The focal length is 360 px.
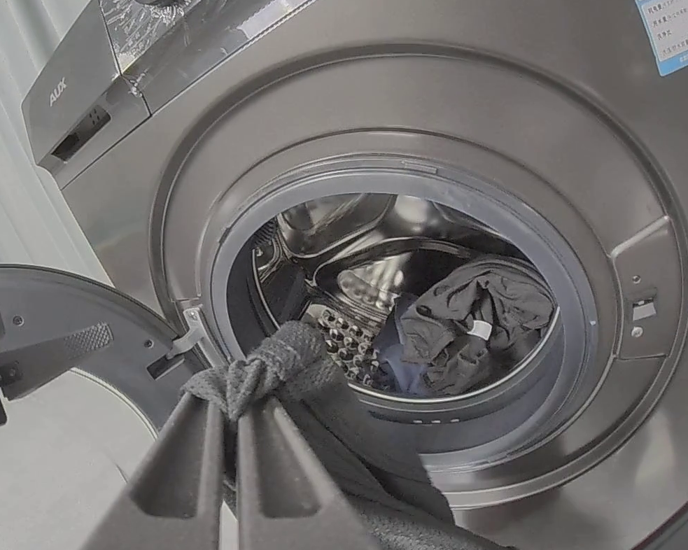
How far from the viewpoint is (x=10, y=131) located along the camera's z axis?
944 millimetres

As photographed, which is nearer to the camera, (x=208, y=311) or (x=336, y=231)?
(x=208, y=311)

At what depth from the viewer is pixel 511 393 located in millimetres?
371

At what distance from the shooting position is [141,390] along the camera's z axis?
1.081ft

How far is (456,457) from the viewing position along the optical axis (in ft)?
1.179

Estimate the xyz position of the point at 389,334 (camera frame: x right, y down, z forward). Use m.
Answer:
(0.070, 0.091, 0.582)

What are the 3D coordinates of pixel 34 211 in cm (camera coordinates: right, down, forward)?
(-128.0, -21.0, 114.5)

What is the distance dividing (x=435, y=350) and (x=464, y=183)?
28.7 cm

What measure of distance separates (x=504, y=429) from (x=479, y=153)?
25.4 cm

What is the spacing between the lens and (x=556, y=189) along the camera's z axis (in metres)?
0.208

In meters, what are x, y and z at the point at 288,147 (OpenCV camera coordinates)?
(-0.036, -0.087, 0.237)

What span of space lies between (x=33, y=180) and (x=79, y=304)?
1289 millimetres

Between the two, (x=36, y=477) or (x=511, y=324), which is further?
(x=511, y=324)

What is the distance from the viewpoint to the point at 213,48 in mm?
192

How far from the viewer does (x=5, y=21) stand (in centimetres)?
67.1

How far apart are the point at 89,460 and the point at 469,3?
0.474m

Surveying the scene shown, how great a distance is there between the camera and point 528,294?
43.7cm

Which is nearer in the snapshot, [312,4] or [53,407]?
[312,4]

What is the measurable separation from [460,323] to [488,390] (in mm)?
97

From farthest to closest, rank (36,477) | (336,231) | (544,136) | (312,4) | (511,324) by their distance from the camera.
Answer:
(336,231) → (511,324) → (36,477) → (544,136) → (312,4)

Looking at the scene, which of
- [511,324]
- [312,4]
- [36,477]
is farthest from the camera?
[511,324]

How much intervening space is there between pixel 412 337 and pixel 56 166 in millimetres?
492

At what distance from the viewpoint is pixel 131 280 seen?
0.368 m
